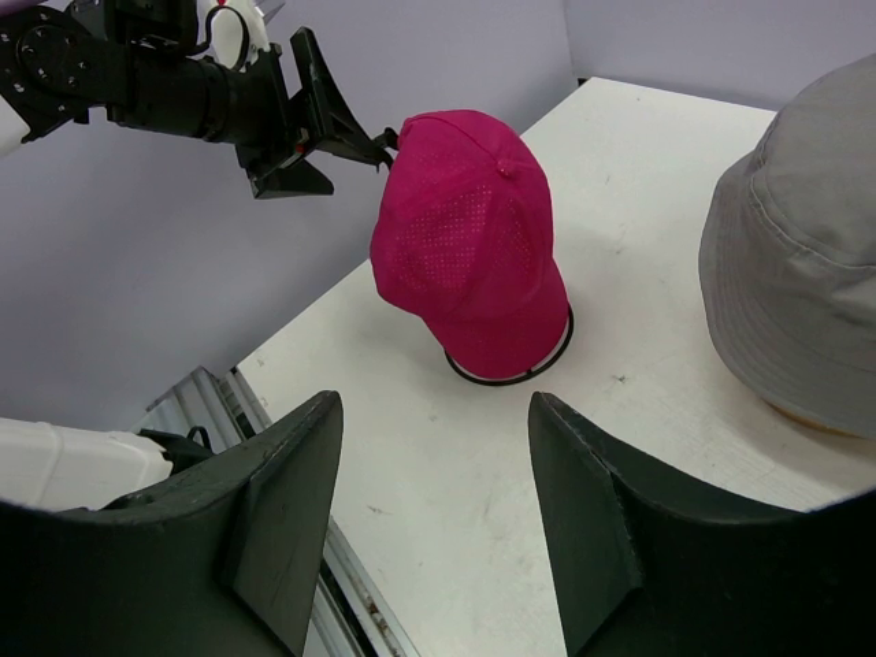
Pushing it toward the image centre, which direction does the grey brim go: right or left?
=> Left
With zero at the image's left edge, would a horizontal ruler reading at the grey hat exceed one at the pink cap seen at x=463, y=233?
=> Yes
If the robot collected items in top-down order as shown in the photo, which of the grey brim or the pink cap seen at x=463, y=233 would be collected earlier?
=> The pink cap
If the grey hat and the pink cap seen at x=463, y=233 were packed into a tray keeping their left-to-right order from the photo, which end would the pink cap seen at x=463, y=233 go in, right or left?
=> Left
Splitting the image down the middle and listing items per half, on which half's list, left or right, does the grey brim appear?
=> Right
